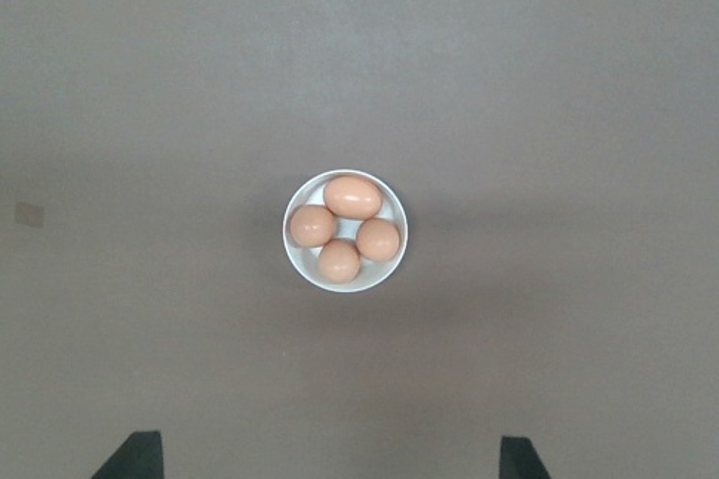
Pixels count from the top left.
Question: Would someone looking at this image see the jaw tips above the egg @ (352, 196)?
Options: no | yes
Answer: no

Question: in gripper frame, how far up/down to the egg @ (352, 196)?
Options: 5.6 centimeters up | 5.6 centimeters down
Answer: 5.6 centimeters up

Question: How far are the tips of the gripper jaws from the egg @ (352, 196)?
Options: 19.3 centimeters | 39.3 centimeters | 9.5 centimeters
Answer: 39.3 centimeters

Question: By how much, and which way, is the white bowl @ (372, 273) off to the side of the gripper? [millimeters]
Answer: 13 millimeters right.

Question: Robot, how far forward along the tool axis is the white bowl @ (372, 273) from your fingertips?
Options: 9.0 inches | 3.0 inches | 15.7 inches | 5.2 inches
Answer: 15.7 inches

